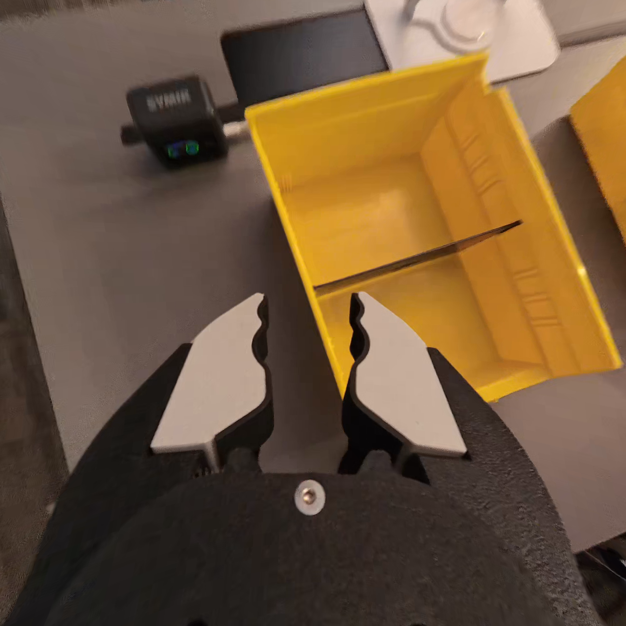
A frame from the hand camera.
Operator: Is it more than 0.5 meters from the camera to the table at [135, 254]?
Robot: No
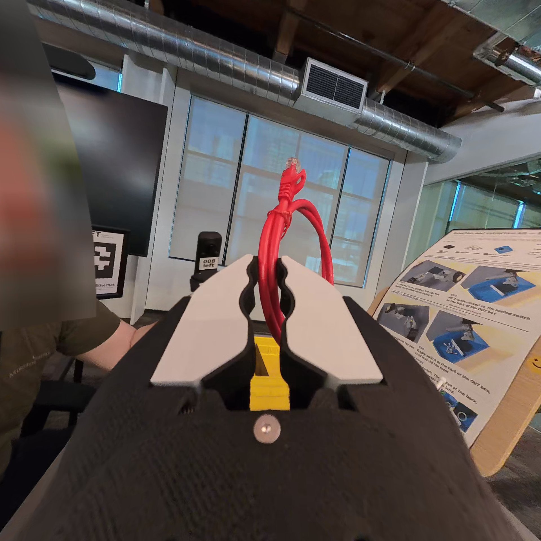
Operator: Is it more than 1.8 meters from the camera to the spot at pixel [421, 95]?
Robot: Yes
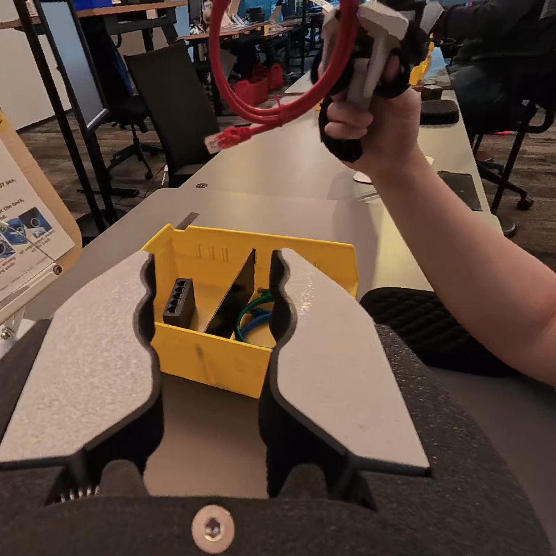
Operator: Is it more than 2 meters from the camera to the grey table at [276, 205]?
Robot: No
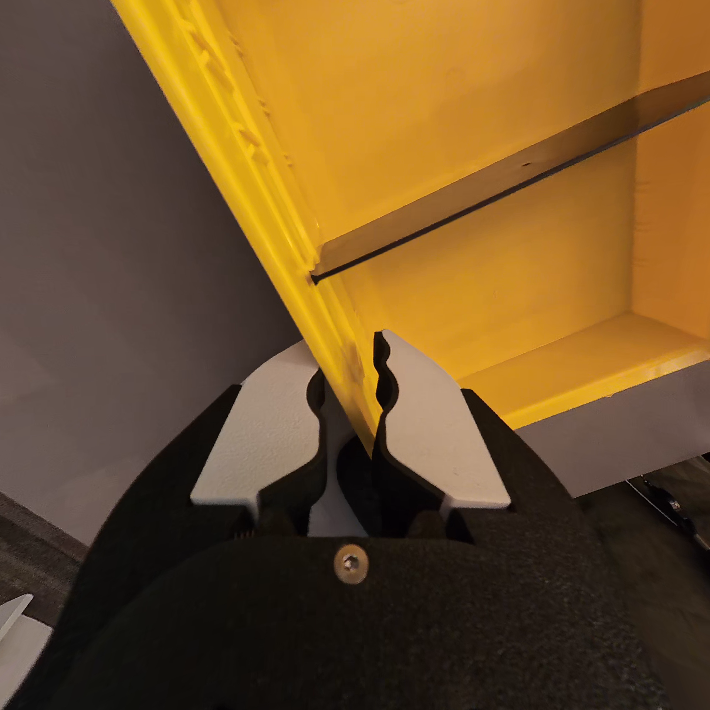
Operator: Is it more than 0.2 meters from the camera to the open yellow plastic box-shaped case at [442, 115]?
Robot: No
